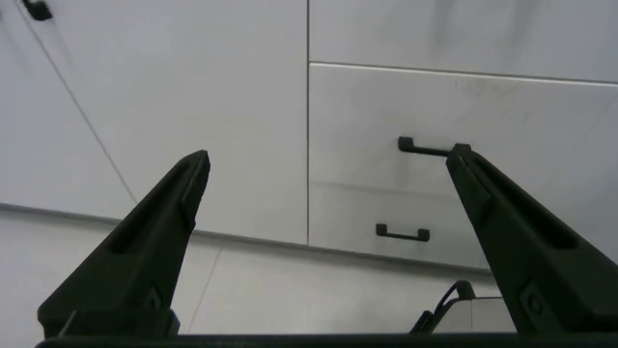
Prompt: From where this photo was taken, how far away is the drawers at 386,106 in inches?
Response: 16.6 inches

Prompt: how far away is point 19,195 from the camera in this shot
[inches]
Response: 26.9 inches

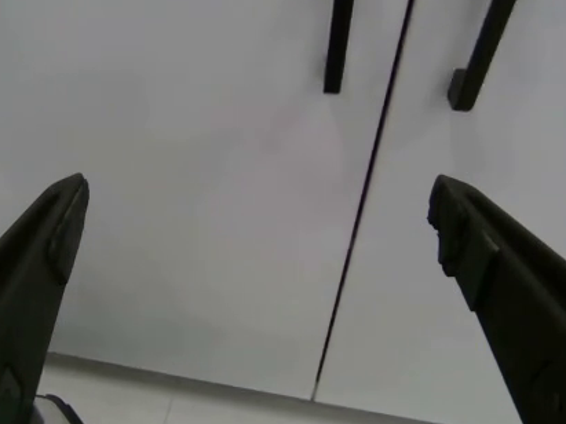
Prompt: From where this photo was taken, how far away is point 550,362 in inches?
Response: 3.3 inches

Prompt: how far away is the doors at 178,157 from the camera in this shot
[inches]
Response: 14.2 inches

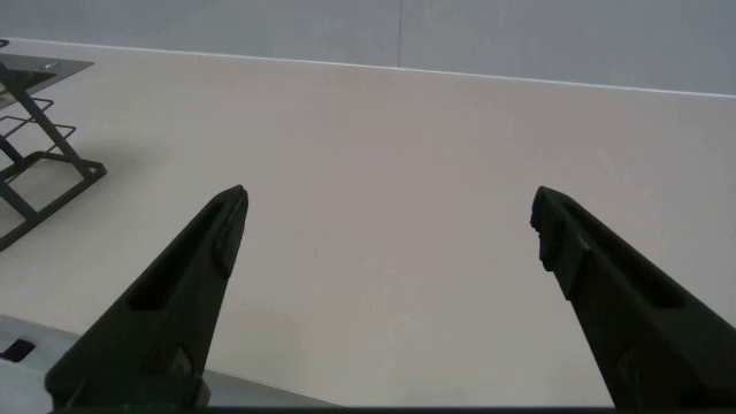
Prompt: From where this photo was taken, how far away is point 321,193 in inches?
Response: 16.6 inches

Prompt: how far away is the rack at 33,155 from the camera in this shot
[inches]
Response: 19.0 inches

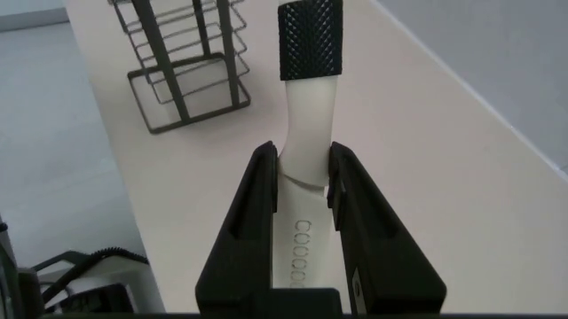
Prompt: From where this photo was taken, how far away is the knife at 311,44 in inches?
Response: 3.9 inches

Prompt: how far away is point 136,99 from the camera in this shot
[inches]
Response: 16.0 inches

